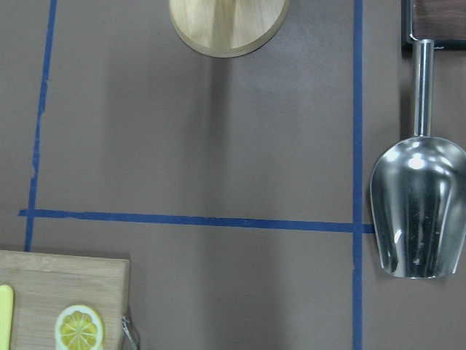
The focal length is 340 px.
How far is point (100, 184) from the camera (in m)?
0.416
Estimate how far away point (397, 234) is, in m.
0.333
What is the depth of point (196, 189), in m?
0.399
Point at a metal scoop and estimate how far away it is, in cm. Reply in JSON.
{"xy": [418, 218], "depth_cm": 32.6}
